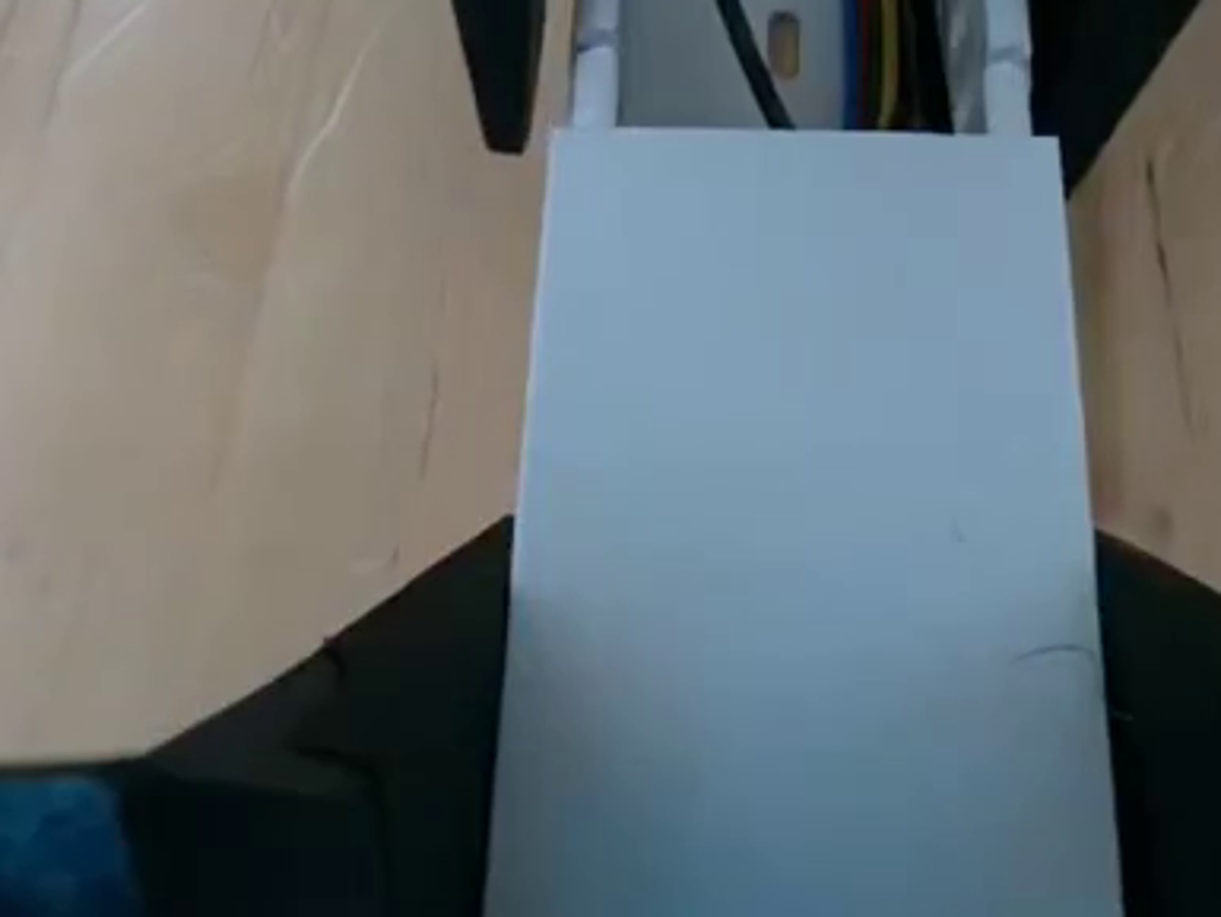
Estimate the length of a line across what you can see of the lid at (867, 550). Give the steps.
Real size ~ 4.8 cm
Edge pixels: (515, 550), (1092, 550)
Apparent size = 1092 - 515 = 577 px
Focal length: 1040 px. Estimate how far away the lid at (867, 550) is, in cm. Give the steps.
Depth = focal length * real size / apparent size = 1040 * 4.8 / 577 = 8.7 cm
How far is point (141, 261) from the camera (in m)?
0.161
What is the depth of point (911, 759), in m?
0.080
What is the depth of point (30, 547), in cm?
14.6
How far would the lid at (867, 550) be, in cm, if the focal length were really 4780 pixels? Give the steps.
Depth = focal length * real size / apparent size = 4780 * 4.8 / 577 = 39.8 cm
